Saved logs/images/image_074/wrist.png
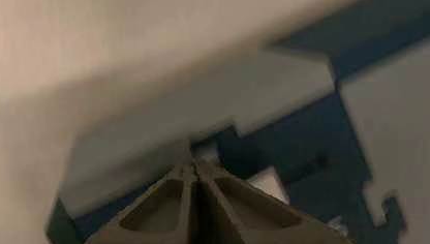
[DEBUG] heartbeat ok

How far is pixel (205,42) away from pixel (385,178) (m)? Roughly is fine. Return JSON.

{"result_m": 0.11}

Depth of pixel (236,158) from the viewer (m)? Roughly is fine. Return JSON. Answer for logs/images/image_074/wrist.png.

{"result_m": 0.15}

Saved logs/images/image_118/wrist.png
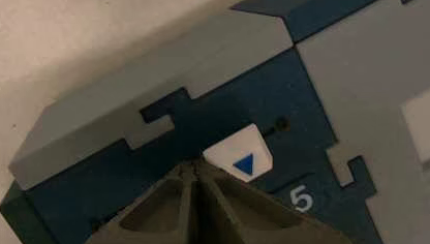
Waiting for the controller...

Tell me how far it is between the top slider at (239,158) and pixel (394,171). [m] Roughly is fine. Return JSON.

{"result_m": 0.06}

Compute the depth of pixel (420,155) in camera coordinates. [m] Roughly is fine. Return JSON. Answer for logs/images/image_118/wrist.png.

{"result_m": 0.17}

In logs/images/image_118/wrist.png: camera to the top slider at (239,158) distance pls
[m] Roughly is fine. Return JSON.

{"result_m": 0.14}

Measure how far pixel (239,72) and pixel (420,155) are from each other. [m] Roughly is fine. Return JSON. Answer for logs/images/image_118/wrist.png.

{"result_m": 0.07}

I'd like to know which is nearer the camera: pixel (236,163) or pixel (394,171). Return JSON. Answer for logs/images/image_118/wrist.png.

{"result": "pixel (236,163)"}

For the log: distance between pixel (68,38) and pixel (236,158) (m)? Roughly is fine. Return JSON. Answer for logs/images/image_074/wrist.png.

{"result_m": 0.11}

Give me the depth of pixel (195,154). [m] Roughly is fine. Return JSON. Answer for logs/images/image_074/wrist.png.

{"result_m": 0.15}

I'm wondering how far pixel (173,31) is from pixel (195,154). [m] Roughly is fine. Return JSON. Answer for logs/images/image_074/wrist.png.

{"result_m": 0.09}

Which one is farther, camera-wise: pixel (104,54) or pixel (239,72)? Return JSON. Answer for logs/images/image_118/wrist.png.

{"result": "pixel (104,54)"}

